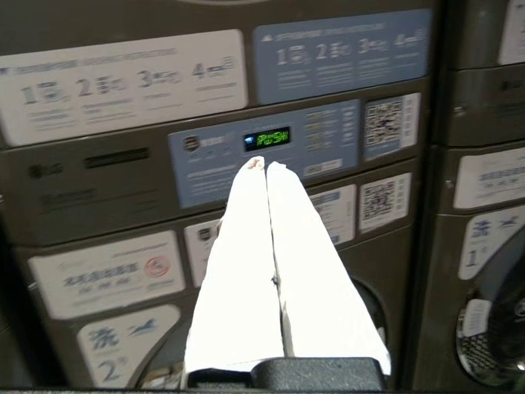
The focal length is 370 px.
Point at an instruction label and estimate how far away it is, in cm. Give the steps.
Location: (69, 92)
Endpoints: (109, 43), (120, 129)
Apparent size = sqrt((120 - 109)^2 + (129 - 43)^2) = 87 px
Real size: about 9.6 cm
Distance = focal length * real size / apparent size = 370 * 9.6 / 87 = 40.8 cm
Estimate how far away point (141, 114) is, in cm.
44.7
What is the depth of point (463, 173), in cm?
65.9
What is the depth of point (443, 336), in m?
0.821
